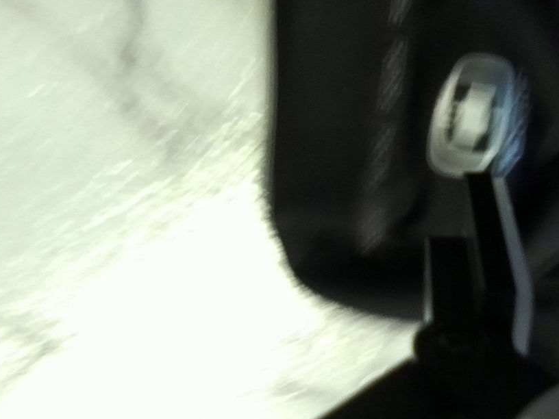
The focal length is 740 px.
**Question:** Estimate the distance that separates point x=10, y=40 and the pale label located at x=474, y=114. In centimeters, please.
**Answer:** 16.0 cm

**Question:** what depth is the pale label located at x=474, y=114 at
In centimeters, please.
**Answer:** 25.7 cm

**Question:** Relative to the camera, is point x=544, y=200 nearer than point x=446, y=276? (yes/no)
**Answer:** No

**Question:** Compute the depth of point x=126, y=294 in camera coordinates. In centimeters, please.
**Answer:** 31.8 cm

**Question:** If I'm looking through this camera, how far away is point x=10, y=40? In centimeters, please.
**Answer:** 26.6 cm

